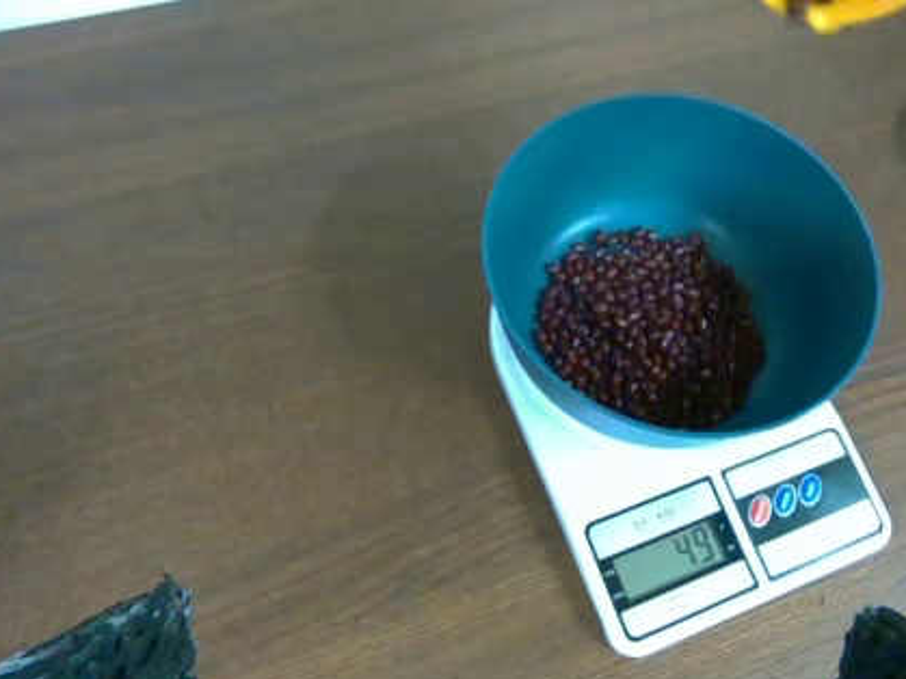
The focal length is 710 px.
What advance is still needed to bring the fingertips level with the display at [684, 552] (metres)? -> ~0.189 metres
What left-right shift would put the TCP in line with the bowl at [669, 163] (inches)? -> 2.8 inches right
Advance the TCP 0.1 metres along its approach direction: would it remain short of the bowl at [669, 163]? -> yes
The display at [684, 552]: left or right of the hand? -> right
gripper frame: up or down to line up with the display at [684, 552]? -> down
